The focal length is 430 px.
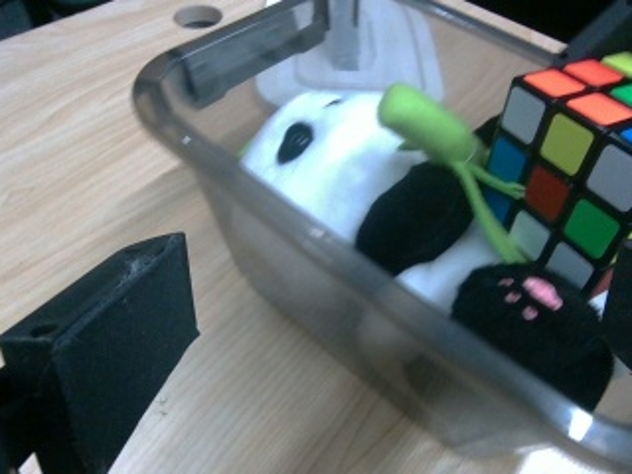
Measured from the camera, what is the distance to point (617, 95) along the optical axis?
12.2cm

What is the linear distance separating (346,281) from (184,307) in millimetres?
53

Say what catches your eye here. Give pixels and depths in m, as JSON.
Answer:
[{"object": "panda", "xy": [334, 157], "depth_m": 0.195}, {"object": "green stalk", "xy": [433, 123], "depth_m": 0.154}]

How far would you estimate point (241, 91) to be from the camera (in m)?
0.23

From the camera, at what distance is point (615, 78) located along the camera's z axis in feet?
0.43

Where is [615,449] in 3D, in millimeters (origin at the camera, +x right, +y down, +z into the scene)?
(73, 52, 97)

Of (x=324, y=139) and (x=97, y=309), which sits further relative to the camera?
(x=324, y=139)

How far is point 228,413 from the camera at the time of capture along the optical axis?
0.23 m

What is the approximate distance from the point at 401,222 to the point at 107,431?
0.12m

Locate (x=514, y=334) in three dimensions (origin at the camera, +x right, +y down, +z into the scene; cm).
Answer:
(5.6, 2.8, 11.6)

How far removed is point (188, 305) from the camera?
0.307 ft

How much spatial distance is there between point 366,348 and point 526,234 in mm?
87

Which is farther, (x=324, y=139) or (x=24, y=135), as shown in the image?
(x=24, y=135)

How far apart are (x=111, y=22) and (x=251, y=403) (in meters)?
0.41

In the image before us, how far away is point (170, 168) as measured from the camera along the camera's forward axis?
1.090 feet

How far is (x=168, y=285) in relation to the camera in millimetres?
86

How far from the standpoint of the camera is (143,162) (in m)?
0.34

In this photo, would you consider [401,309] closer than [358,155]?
Yes
